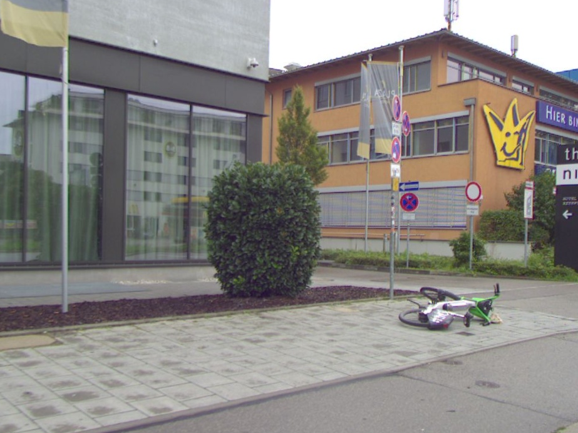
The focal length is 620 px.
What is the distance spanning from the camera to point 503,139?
96.6 feet

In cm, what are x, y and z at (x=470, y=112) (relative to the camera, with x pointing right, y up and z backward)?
(818, 453, -2881)

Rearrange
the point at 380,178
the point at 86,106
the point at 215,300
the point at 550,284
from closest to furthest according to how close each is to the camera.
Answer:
the point at 215,300, the point at 86,106, the point at 550,284, the point at 380,178

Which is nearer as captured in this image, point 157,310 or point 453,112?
point 157,310

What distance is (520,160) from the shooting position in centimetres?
3053

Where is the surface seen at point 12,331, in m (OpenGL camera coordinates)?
(-2.93, -1.17, -6.39)

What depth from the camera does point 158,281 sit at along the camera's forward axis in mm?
13184

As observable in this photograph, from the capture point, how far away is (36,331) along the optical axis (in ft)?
21.3

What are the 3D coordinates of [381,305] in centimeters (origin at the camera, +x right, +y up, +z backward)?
(143, -133, -975)

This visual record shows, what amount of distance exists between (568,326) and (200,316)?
16.6ft

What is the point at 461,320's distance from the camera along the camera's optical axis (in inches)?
341

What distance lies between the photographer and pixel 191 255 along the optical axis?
579 inches

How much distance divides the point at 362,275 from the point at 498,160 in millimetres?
14878

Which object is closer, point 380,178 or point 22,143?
point 22,143

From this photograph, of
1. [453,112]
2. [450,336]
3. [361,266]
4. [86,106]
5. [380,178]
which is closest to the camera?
[450,336]

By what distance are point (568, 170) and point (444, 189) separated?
460 inches

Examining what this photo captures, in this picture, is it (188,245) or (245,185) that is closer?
(245,185)

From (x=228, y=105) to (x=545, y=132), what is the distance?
2290cm

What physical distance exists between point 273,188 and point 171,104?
5.63 metres

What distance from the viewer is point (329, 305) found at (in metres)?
9.47

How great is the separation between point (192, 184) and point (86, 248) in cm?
388

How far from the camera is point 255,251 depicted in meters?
10.0

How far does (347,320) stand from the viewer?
8.37 metres
